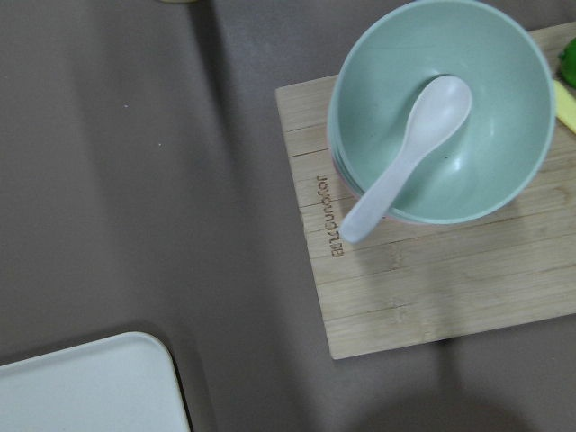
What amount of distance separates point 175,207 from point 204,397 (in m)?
0.169

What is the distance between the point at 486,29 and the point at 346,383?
0.288 metres

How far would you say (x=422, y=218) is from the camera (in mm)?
260

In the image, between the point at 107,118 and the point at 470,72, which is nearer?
the point at 470,72

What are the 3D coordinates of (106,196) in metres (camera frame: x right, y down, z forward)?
(-0.166, -0.016, 0.379)

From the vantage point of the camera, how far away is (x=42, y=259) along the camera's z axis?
0.380 m

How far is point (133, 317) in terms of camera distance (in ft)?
1.217

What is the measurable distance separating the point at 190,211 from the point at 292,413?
0.645 ft

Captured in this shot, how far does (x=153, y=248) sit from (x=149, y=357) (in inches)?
3.77

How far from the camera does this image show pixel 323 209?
358 mm

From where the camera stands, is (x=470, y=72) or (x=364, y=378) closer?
(x=470, y=72)

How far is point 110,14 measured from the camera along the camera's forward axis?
0.389 m

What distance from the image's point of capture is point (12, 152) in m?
0.388

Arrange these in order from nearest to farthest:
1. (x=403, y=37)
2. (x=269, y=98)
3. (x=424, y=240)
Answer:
(x=403, y=37) < (x=424, y=240) < (x=269, y=98)

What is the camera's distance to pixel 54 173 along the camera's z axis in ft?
1.261

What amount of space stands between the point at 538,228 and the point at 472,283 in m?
0.073

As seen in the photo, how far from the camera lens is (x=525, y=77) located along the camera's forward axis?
26.3 centimetres

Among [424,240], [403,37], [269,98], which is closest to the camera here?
[403,37]

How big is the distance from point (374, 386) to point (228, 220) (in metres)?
0.190

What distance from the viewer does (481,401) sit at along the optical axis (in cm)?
34.6

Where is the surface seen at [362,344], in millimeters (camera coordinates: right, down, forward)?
(62, 109, 349)

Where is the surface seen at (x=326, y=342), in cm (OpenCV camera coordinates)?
(3.3, 11.0, 35.7)

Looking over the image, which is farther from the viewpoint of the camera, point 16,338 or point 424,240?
point 16,338
